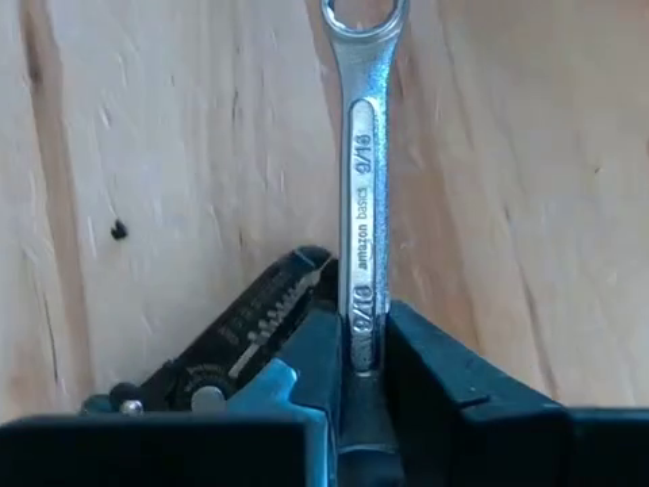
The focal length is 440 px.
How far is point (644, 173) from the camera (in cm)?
12.3
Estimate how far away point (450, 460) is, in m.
0.06
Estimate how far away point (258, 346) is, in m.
0.11
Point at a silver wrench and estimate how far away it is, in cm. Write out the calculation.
Location: (363, 48)
Edges: (365, 30), (365, 374)
Apparent size = 374 − 30 = 344 px
True size ≈ 7.9 cm
Depth = focal length × true size ÷ apparent size = 440 × 7.9 ÷ 344 = 10.1 cm
